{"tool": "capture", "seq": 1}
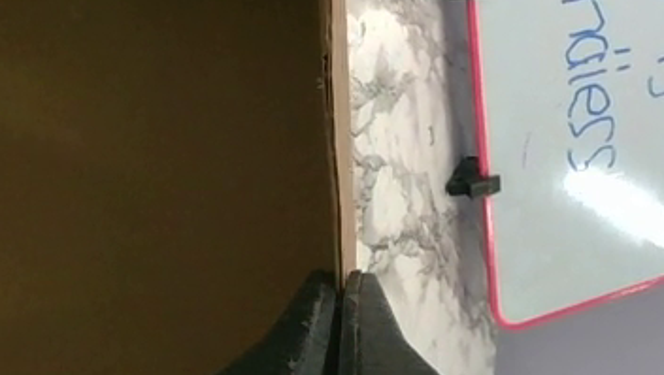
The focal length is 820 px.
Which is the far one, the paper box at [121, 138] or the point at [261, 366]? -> the paper box at [121, 138]
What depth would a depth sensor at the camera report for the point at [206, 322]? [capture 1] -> 19.0 cm
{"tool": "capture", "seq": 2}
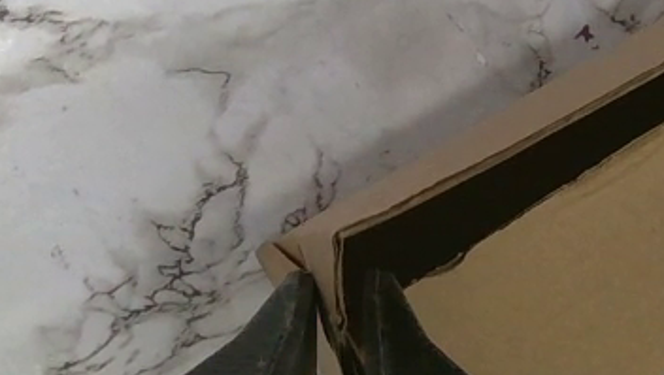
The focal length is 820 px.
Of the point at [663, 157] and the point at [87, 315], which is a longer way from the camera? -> the point at [87, 315]
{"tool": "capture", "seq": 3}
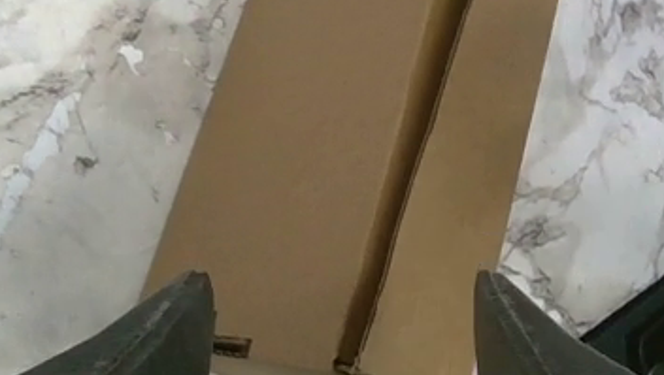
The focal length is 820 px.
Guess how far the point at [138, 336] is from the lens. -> 11.0 cm
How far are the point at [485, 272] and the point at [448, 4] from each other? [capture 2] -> 12.1 cm
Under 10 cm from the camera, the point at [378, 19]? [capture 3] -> no
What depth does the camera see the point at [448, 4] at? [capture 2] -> 25.0 cm
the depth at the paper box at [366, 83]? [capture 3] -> 21.6 cm
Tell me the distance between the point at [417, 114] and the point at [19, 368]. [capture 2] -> 13.6 cm
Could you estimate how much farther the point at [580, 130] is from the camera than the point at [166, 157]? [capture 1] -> 46.7 cm
